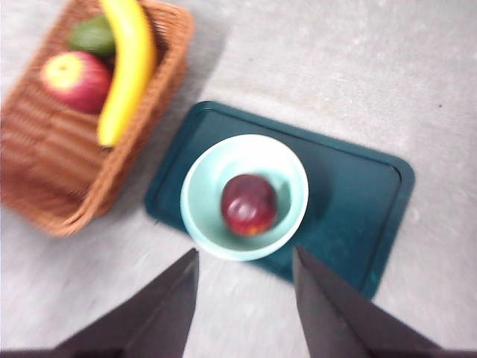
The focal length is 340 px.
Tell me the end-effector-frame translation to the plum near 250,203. right: 5 millimetres / down: 60 millimetres / forward: 172 millimetres
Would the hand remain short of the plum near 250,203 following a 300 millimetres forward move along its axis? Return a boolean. false
